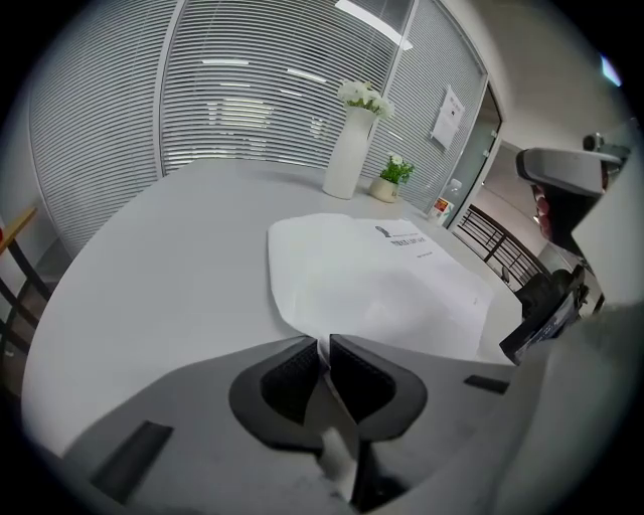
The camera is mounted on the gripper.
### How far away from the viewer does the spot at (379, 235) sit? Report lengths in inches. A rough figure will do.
10

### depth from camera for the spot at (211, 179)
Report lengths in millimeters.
333

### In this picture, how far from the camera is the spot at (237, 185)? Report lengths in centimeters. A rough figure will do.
33

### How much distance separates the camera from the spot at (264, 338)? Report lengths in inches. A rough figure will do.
4

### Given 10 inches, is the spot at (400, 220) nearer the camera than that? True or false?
false

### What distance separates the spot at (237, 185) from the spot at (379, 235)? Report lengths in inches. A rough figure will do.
14

